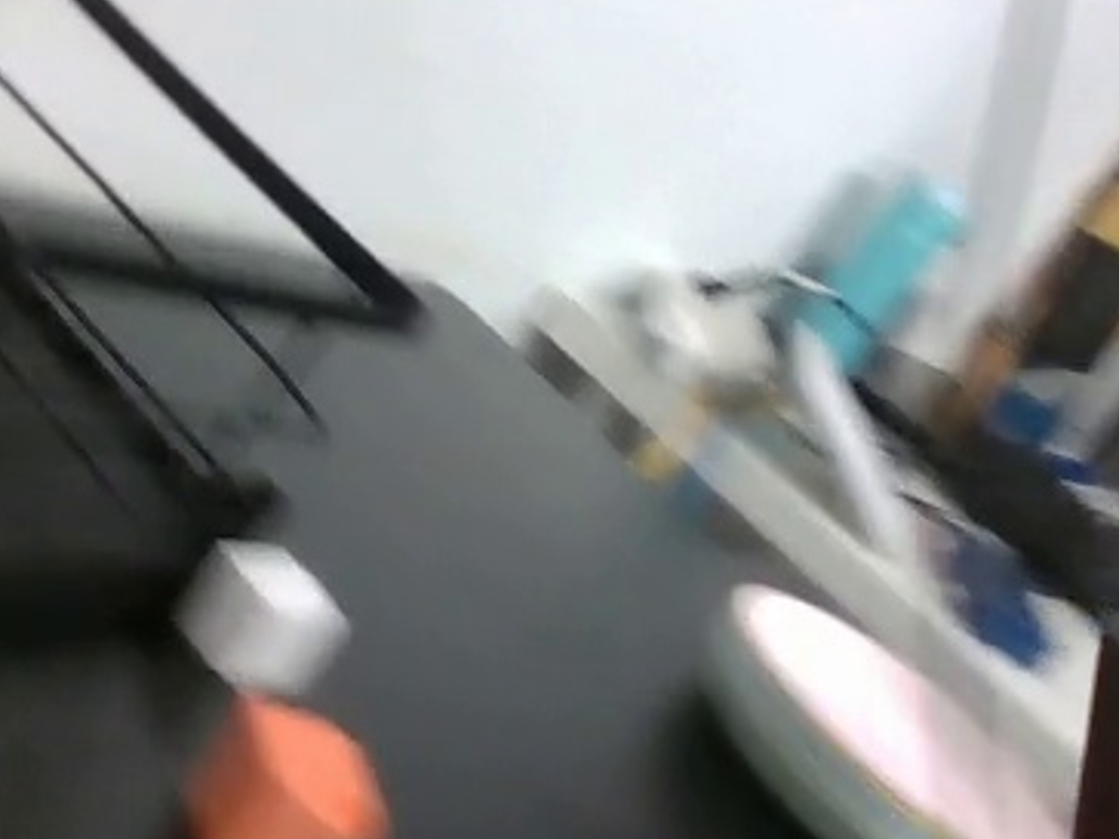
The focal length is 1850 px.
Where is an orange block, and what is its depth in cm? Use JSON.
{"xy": [287, 812], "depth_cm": 53.6}
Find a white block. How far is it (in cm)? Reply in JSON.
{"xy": [259, 619], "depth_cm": 63.3}
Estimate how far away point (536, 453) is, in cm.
106.8
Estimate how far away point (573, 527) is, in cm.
99.2
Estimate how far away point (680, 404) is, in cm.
157.7
